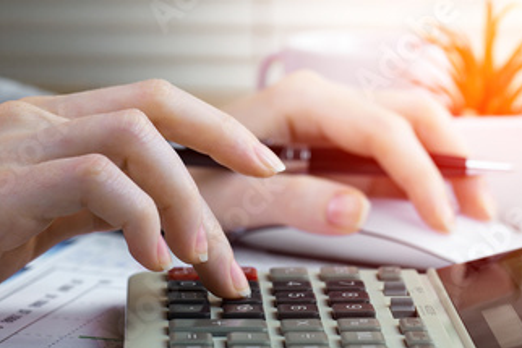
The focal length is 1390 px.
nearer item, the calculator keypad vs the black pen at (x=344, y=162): the calculator keypad
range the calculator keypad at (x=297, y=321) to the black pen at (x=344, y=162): 147 mm
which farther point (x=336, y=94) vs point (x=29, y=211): point (x=336, y=94)
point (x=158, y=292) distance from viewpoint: 442 mm
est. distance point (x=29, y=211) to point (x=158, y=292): 51 mm
